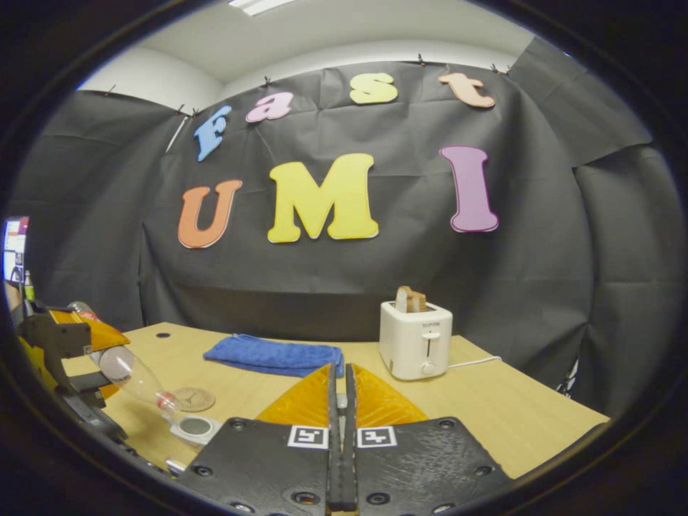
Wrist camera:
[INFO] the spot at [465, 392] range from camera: 31.6 cm
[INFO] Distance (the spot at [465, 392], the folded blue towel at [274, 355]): 44.1 cm
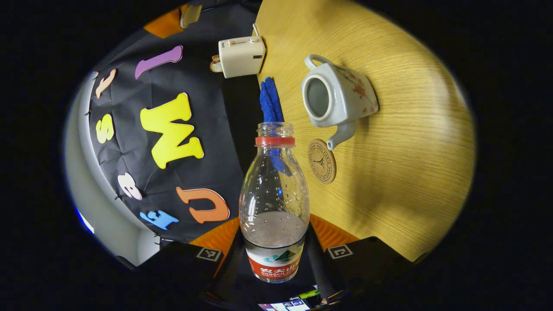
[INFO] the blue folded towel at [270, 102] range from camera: 38.7 cm
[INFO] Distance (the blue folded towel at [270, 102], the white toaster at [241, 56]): 20.5 cm
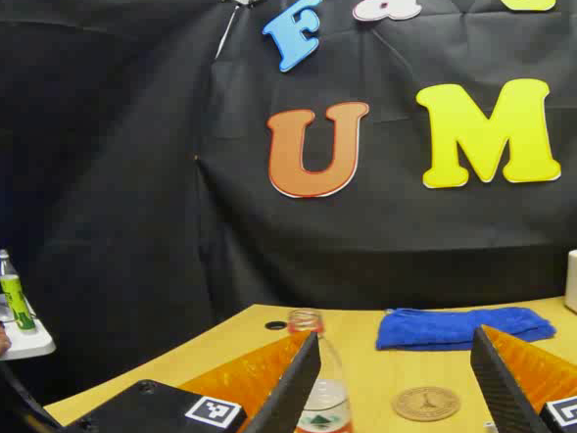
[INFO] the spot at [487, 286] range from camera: 59.1 cm
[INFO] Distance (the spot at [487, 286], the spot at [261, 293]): 62.3 cm
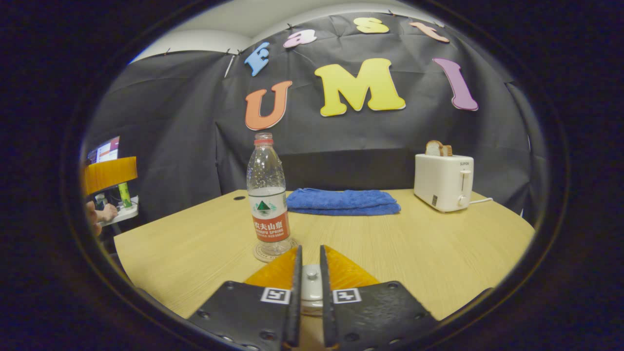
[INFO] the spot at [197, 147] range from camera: 74.9 cm
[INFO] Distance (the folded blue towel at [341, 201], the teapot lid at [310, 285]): 37.1 cm
